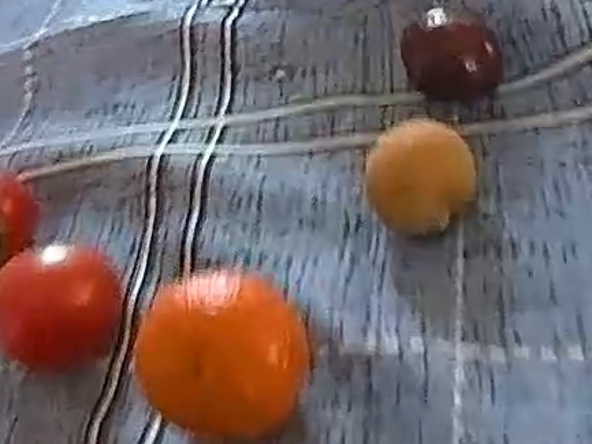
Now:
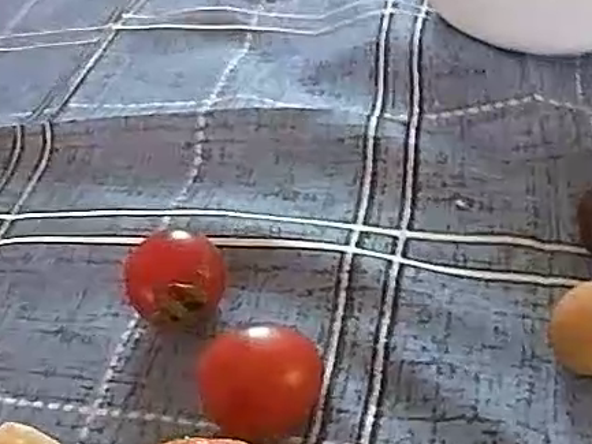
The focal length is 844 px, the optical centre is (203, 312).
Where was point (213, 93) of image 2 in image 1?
[44, 24]
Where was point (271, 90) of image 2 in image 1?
[99, 7]
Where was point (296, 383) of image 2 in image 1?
[87, 301]
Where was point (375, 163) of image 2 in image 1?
[193, 53]
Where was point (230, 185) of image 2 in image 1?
[56, 112]
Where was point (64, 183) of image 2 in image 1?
out of view
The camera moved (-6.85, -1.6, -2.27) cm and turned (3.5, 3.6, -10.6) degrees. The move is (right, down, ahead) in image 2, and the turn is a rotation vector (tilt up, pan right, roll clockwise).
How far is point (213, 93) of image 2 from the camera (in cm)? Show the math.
In image 1: (44, 24)
Lens distortion: too large to triangulate
Depth: about 35.3 cm
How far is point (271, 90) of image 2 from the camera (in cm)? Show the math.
In image 1: (99, 7)
Lens distortion: too large to triangulate
Depth: about 34.8 cm
